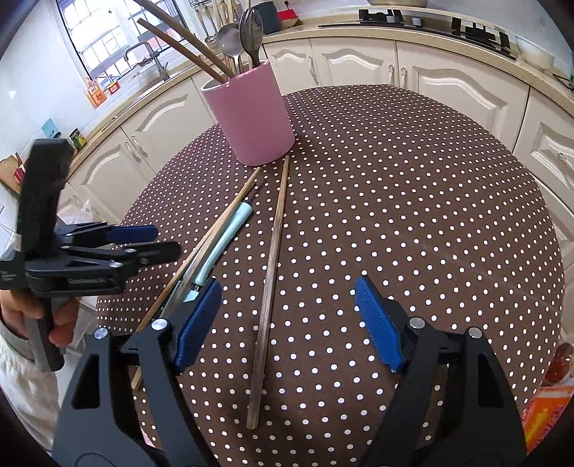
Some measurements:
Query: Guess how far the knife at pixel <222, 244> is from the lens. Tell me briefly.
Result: Close to 0.191 m.
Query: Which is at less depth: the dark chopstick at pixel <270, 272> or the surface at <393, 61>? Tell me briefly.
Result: The dark chopstick at pixel <270, 272>.
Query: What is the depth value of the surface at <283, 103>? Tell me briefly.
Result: That's 0.226 m.
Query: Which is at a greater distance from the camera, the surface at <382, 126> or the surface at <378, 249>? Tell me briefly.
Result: Looks like the surface at <382, 126>.
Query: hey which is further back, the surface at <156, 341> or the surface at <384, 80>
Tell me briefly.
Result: The surface at <384, 80>, by depth.
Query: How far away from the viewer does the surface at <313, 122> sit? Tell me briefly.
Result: Somewhere near 0.283 m.
